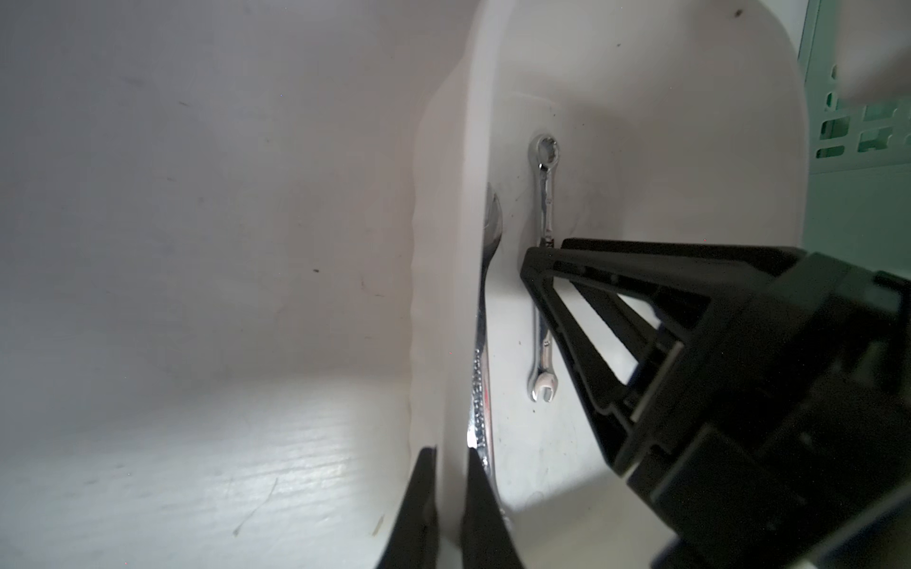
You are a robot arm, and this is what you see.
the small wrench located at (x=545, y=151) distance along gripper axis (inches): 3.5
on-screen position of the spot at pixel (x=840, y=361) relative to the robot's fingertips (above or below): above
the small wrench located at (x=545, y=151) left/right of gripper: right
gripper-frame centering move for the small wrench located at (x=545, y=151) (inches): right: 1.7 / up: 2.8
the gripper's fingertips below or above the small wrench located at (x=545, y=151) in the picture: below
